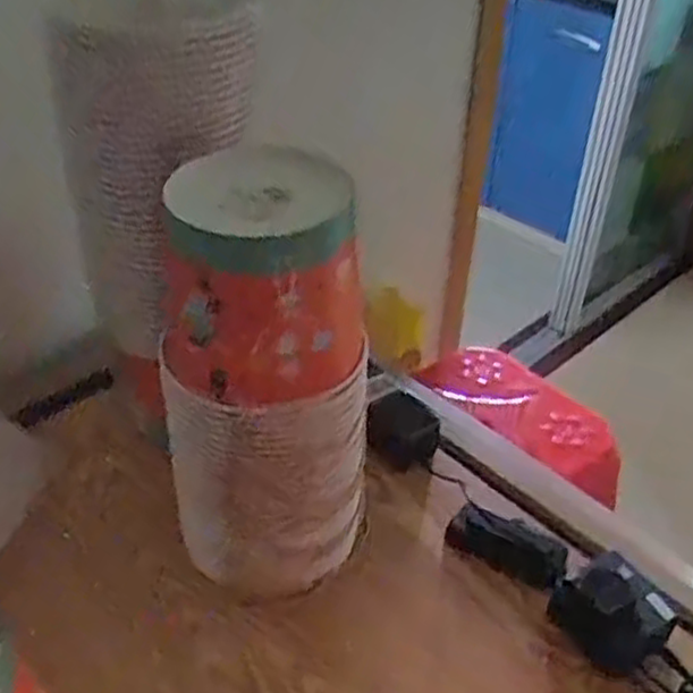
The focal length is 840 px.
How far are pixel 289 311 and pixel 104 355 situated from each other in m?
0.33

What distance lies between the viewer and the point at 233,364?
0.61 meters

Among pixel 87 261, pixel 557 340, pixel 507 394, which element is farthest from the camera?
pixel 557 340

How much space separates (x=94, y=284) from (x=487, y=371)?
0.65 meters

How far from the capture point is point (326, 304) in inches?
23.40

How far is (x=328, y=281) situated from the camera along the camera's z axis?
1.926 ft

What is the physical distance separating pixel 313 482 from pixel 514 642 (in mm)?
228

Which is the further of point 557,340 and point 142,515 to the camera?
point 557,340

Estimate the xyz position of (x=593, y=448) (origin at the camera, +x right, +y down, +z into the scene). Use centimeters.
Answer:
(34.6, 14.3, 118.0)

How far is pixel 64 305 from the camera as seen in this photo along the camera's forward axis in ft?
2.68

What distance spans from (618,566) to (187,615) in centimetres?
37.6

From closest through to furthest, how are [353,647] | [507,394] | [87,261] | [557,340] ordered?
[353,647]
[87,261]
[507,394]
[557,340]

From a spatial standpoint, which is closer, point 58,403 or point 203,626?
point 203,626

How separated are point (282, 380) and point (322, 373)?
0.101 feet

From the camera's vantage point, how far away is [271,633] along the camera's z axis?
71.5 centimetres

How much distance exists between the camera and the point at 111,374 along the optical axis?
0.83 metres

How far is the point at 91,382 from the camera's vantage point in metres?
0.84

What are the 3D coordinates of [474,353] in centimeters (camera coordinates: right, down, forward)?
(19.5, 1.1, 128.5)

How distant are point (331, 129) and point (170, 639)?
40.90 inches

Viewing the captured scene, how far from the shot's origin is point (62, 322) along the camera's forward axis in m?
0.82

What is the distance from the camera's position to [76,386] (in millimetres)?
840

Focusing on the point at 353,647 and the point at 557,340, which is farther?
the point at 557,340

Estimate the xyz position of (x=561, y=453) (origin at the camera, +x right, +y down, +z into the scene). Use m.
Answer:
(0.301, 0.149, 1.179)
